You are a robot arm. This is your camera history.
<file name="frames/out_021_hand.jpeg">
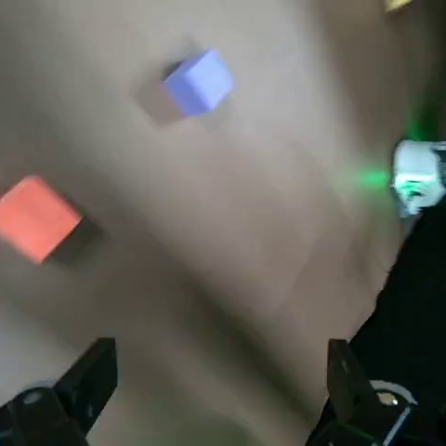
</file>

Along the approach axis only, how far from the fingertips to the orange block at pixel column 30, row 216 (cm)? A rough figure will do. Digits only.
20
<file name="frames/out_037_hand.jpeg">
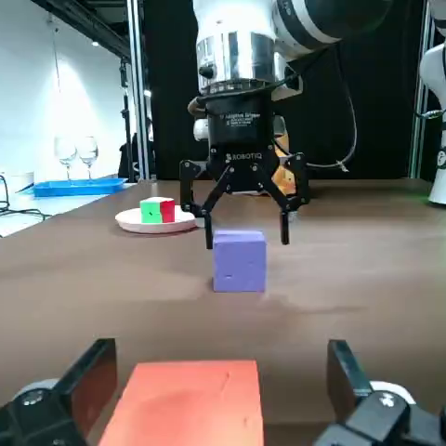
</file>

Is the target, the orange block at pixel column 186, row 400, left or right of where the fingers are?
left
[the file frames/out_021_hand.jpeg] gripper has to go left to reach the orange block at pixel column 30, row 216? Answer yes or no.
Yes.
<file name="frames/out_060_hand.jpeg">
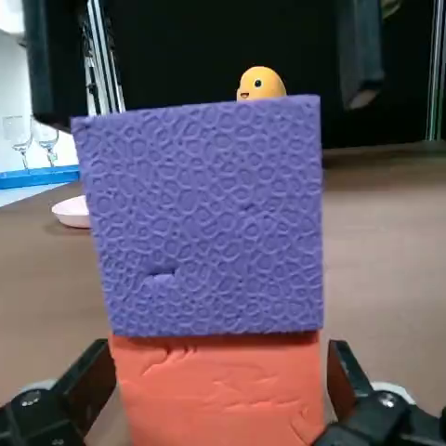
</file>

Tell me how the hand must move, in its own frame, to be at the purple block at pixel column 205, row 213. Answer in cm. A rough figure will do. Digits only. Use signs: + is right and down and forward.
[0, -6, -6]
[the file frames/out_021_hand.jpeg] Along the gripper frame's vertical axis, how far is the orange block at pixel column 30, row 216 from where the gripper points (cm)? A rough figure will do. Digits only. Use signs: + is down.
-4
